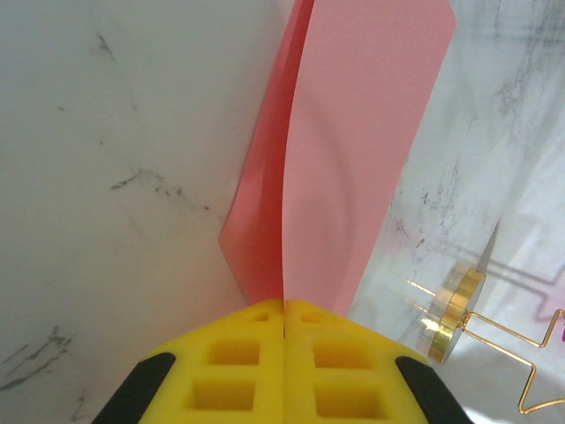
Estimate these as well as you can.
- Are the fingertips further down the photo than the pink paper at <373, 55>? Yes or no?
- Yes.
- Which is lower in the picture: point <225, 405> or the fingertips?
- In the picture, point <225, 405> appears lower than the fingertips.
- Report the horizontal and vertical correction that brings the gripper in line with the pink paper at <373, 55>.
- Approximately 0.028 metres to the right and 0.062 metres up.
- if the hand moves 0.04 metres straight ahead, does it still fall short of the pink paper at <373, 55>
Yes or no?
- Yes.
